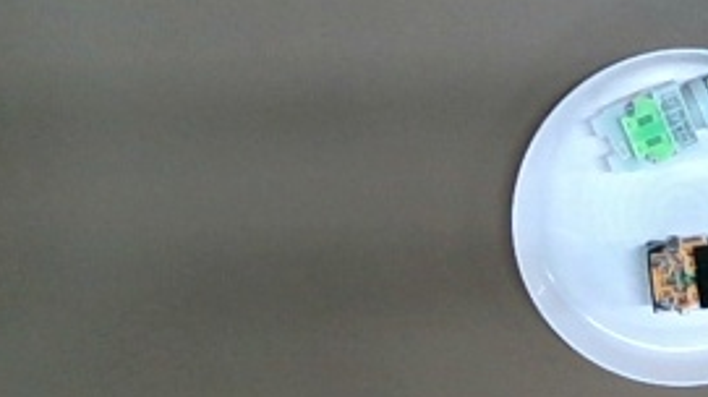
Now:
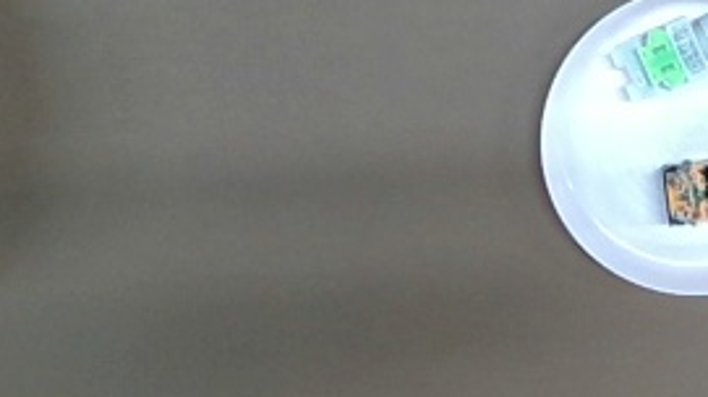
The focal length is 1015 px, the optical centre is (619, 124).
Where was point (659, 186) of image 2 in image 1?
[643, 266]
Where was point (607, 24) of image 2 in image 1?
[587, 89]
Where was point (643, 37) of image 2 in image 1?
[628, 105]
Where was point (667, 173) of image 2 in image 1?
[652, 253]
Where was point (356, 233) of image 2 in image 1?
[306, 311]
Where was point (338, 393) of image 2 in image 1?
out of view
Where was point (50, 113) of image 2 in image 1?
out of view
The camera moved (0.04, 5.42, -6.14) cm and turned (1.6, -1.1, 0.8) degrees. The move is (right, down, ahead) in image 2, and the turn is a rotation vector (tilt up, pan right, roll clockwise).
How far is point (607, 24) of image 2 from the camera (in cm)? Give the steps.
Same point in image 1: (587, 89)
Lens distortion: small
Corrected for the turn = (587, 89) rotated by (-1.6, 1.1, -0.8) degrees = (606, 118)
Parallax in y = 118 − 24 = 94 px
Pixels from centre = 118 − 124 = -6 px
Depth = (focal length × move down − pixels from centre × move ahead) / parallax = (1015 × 5.42 − (-6) × (-6.14)) / 94 = (5501.3 − 36.84) / 94 = 5464.46 / 94 = 58.1 cm
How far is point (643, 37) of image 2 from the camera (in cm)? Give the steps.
Same point in image 1: (628, 105)
Lens distortion: small
Corrected for the turn = (628, 105) rotated by (-1.6, 1.1, -0.8) degrees = (647, 133)
Parallax in y = 133 − 37 = 96 px
Pixels from centre = 133 − 124 = 9 px
Depth = (focal length × move down − pixels from centre × move ahead) / parallax = (1015 × 5.42 − 9 × (-6.14)) / 96 = (5501.3 − (-55.26)) / 96 = 5556.56 / 96 = 57.9 cm
